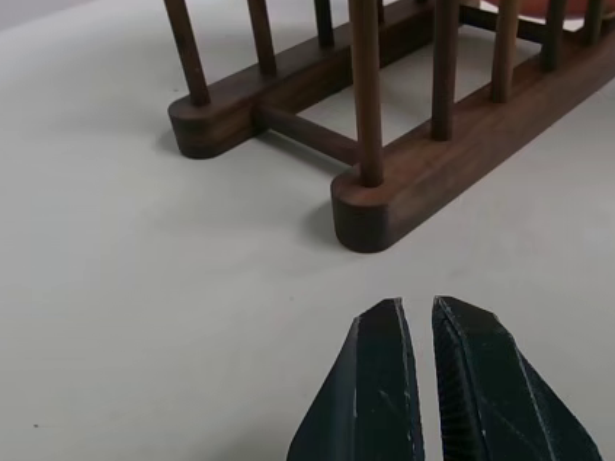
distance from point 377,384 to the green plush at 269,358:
No green plush visible
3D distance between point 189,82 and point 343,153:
2.8 inches
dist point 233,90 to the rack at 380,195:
3.9 inches
